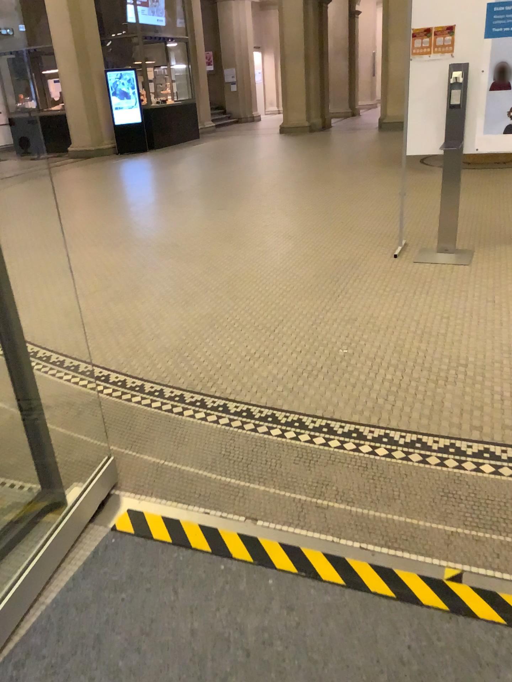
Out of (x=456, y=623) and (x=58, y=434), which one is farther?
(x=58, y=434)

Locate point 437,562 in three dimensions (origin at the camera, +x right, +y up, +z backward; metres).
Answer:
(0.54, -0.67, -1.67)

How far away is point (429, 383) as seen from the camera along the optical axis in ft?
8.58

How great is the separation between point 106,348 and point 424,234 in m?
2.95

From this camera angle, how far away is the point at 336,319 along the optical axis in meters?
3.37

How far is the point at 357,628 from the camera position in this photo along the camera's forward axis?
1.49 m

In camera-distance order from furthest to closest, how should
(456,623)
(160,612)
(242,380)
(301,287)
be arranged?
(301,287) > (242,380) > (160,612) > (456,623)

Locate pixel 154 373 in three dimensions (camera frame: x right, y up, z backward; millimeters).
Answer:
(-516, -203, -2912)

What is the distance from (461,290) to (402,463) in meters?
1.92

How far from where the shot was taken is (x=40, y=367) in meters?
3.11

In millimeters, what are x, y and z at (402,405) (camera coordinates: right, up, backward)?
(646, -312, -2469)

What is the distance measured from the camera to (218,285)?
13.4ft

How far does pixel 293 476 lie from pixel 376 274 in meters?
2.35

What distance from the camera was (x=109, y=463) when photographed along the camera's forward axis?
2.09 m

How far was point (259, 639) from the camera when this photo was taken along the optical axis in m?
1.48

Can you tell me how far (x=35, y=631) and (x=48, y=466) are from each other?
0.62 m

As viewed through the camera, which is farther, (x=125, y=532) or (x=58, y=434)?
(x=58, y=434)

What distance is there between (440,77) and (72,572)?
389cm

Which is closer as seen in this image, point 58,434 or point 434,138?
point 58,434

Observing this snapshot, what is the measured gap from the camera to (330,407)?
2.49 meters

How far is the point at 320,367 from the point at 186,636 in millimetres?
1559

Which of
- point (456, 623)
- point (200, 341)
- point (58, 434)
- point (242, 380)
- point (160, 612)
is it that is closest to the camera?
point (456, 623)

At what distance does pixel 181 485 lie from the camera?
208 centimetres
